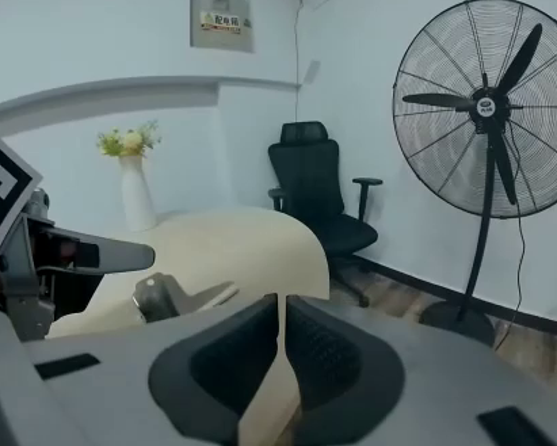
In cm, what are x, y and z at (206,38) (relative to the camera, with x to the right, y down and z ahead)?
(-50.6, -122.4, 99.5)

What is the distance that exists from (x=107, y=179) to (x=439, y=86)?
5.937ft

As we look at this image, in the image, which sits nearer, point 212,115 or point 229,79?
point 229,79

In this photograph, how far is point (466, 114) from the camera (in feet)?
1.709

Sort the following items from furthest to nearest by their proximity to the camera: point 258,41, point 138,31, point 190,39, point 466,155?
point 258,41, point 190,39, point 138,31, point 466,155

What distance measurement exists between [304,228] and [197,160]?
1.120 metres

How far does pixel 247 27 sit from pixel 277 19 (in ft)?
1.015

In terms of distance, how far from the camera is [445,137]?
24.55 inches

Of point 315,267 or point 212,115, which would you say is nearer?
point 315,267

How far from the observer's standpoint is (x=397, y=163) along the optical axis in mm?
1129

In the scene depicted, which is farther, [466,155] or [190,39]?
[190,39]

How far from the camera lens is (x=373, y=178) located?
1.195 metres

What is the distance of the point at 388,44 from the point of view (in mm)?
860

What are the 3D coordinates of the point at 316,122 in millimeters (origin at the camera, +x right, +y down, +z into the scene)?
(293, -764, 1416)

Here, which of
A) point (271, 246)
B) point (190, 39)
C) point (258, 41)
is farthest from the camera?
point (258, 41)

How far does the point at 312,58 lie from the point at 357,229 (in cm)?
141.5

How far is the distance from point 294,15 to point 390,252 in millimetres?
2140

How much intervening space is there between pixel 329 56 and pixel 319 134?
65.0 cm

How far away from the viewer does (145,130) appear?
55.1 cm

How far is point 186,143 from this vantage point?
125.7 cm

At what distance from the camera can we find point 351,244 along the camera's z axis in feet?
3.651

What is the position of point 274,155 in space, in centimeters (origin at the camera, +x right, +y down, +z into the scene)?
(-3.1, -49.8, 143.8)

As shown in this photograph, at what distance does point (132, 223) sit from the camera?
592 millimetres
